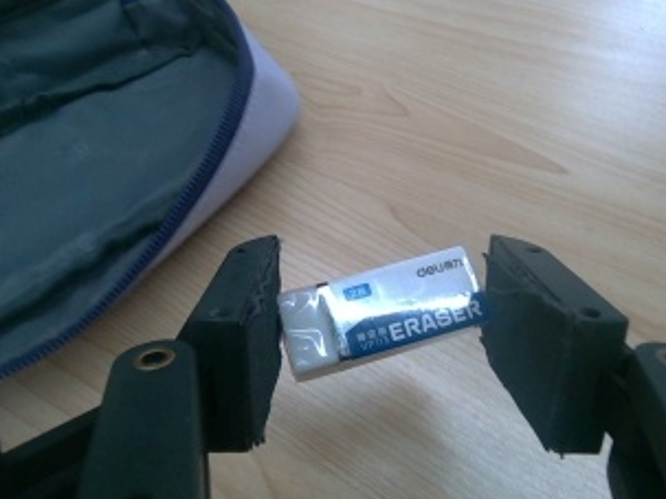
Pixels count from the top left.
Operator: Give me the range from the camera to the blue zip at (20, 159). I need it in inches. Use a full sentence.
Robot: In this image, the depth of the blue zip at (20, 159) is roughly 8.0 in.
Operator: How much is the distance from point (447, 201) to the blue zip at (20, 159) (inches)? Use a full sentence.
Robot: The straight-line distance between point (447, 201) and the blue zip at (20, 159) is 7.1 in.
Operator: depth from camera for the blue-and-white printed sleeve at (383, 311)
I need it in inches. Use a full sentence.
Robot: From the viewpoint of this photo, the blue-and-white printed sleeve at (383, 311) is 3.6 in away.
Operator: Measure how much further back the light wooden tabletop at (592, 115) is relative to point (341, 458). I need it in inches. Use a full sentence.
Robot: The range offset of the light wooden tabletop at (592, 115) beyond point (341, 458) is 2.5 in.
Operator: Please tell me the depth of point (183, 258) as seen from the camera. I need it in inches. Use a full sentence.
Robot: Point (183, 258) lies at roughly 7.2 in from the camera.
